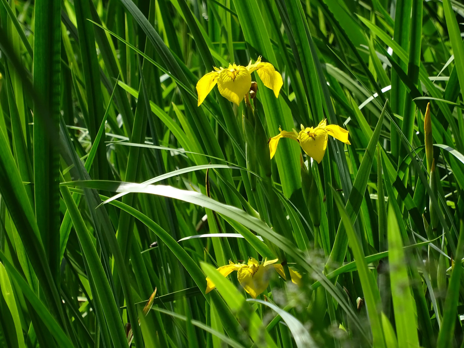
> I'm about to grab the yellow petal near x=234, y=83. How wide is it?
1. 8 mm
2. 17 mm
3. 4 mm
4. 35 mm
4
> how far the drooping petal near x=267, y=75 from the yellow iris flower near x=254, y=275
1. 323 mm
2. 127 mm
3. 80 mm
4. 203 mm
4
